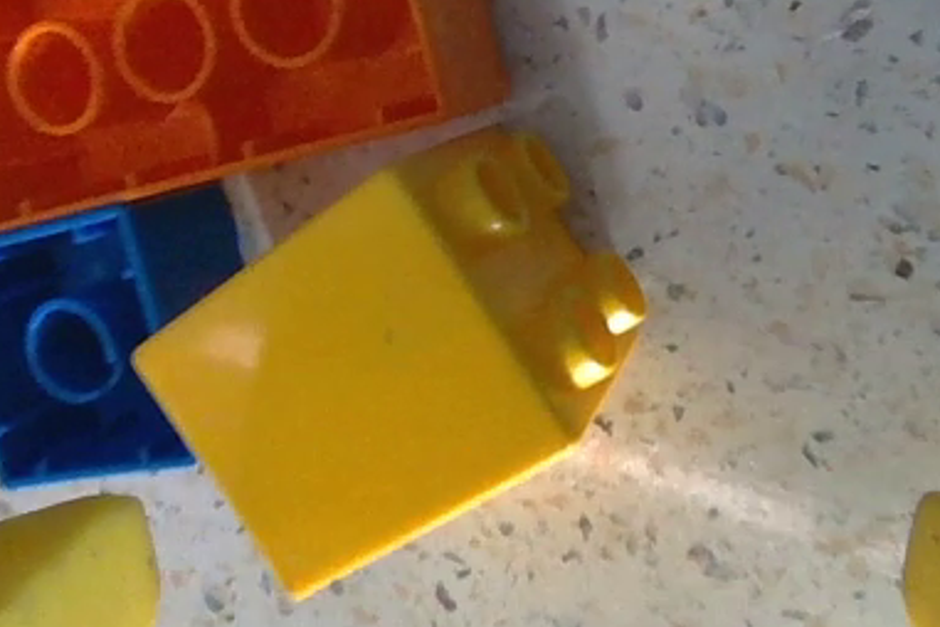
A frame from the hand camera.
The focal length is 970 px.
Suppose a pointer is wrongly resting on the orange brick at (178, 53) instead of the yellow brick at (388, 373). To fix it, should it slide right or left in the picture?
right
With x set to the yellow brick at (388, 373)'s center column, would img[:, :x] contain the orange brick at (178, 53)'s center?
yes
